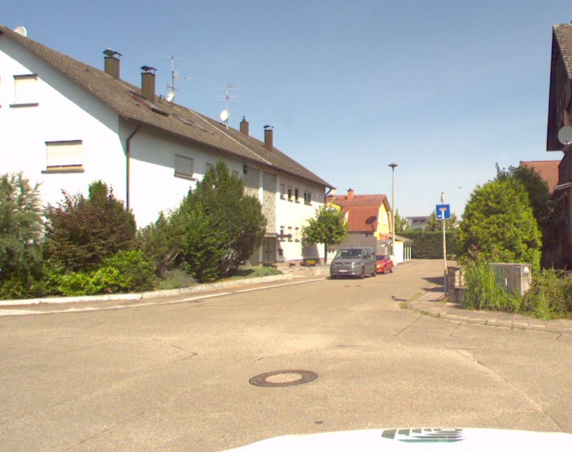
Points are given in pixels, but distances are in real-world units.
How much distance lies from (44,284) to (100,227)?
226cm

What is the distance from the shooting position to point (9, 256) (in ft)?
54.8

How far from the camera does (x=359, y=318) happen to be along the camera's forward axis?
11.1 metres

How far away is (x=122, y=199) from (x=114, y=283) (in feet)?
14.9

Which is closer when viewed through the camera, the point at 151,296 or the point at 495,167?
the point at 151,296

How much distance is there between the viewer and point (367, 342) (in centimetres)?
812

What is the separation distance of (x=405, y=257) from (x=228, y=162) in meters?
38.6

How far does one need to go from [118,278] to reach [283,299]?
5470mm

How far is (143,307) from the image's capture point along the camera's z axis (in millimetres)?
15903

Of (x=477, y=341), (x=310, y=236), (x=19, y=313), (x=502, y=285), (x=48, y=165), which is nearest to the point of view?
(x=477, y=341)

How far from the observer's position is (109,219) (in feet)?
60.1

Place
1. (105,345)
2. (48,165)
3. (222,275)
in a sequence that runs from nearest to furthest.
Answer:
1. (105,345)
2. (48,165)
3. (222,275)

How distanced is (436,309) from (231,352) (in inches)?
240

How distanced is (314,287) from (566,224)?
10.9 m

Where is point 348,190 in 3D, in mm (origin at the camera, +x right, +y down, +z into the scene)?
(8227, -4343, 63107)

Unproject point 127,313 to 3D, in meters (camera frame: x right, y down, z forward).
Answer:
(-3.77, 2.22, 14.14)

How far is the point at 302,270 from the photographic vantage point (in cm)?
3337

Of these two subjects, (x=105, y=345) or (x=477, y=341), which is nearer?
(x=477, y=341)

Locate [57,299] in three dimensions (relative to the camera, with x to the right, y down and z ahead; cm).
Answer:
(-636, 216, 1693)

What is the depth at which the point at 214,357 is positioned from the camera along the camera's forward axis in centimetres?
765

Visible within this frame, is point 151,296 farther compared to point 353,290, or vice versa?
point 353,290

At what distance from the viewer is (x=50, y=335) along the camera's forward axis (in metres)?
10.7

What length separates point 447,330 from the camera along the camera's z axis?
28.5ft
